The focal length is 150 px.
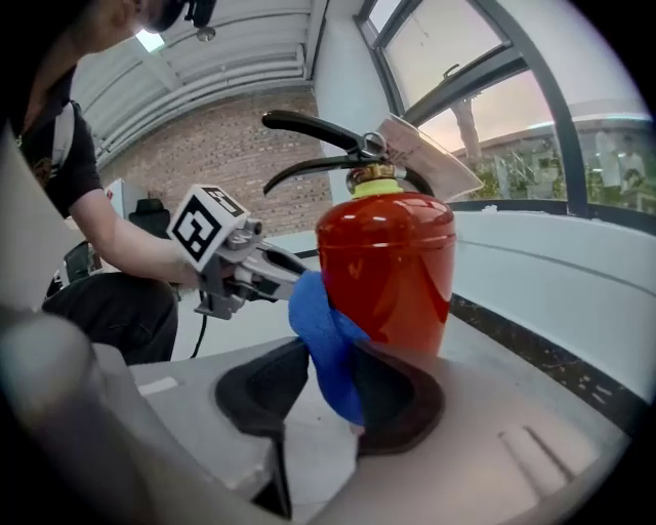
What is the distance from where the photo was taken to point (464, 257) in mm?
431

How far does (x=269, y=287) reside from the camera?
0.537 ft

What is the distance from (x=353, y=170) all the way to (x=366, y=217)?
2.89 inches

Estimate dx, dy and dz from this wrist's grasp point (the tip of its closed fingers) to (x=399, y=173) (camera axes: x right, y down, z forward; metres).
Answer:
(0.074, -0.139, 0.024)

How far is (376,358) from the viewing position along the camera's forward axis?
0.073 metres

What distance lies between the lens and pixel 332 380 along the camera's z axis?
0.310ft

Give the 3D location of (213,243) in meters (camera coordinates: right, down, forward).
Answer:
(-0.112, -0.018, 0.127)

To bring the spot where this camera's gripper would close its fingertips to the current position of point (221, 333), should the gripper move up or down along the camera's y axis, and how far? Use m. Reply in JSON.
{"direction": "down", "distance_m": 0.289}

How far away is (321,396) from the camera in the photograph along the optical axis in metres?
0.321

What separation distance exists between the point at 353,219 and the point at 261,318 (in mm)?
801

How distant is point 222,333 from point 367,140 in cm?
86.5

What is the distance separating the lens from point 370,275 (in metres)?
0.097

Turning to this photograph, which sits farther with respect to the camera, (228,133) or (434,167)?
(228,133)

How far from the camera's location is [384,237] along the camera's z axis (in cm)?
9.1

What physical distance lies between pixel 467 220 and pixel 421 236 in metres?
0.504

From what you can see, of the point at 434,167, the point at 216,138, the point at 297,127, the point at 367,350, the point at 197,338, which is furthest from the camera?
the point at 216,138

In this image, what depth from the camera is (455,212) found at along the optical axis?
17.09 inches

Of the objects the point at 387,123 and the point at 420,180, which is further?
the point at 420,180

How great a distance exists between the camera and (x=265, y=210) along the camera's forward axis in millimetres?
1834

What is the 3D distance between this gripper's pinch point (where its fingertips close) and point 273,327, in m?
0.644

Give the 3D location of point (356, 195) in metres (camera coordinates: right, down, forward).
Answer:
(0.023, -0.060, 0.130)

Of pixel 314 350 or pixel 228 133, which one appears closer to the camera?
pixel 314 350

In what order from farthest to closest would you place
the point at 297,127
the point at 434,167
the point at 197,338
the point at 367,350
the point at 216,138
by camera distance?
the point at 216,138, the point at 197,338, the point at 434,167, the point at 297,127, the point at 367,350

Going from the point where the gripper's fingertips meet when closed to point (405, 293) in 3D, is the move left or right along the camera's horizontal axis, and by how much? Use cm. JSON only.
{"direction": "right", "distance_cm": 5.7}

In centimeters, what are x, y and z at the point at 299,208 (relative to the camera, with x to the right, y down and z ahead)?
(-39.3, -70.0, 192.0)

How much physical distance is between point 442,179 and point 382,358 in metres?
0.186

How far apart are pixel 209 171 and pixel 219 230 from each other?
91.73 inches
